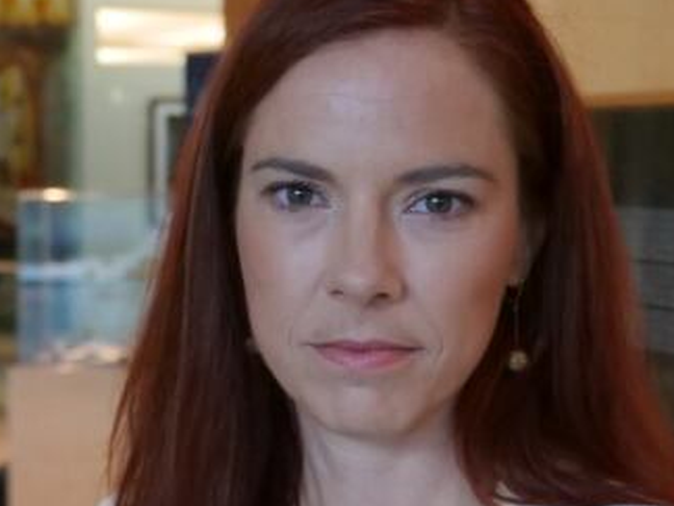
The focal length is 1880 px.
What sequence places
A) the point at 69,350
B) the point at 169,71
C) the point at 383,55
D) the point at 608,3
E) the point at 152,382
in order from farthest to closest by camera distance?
the point at 169,71 → the point at 69,350 → the point at 608,3 → the point at 152,382 → the point at 383,55

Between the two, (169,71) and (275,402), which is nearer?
(275,402)

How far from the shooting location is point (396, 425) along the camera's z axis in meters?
1.72

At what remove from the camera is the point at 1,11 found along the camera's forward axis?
1492 cm

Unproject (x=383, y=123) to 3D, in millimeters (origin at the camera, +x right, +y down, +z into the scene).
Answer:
(40, -111, 1645)

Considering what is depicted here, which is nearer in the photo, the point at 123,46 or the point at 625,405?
the point at 625,405

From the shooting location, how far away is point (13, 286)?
14.8m

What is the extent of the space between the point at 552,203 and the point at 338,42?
0.86 feet

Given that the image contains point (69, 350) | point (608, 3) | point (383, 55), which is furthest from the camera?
point (69, 350)

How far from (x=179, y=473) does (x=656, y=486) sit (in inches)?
22.2

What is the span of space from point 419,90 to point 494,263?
0.17m

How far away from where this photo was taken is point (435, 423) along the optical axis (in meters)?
1.81

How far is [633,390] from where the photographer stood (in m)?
1.77

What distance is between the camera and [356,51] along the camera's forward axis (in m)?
1.67

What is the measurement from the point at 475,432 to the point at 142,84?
12.9 m

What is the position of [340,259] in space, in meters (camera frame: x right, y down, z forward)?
(0.00, 0.01, 1.65)

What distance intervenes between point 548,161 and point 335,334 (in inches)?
10.4

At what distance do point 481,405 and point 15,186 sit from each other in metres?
13.4

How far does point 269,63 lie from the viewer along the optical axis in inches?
68.0

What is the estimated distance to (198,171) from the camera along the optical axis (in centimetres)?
190

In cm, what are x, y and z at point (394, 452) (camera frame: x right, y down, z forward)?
(6, 19, 184)

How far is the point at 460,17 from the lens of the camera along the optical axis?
1691 mm

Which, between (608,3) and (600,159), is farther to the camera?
(608,3)
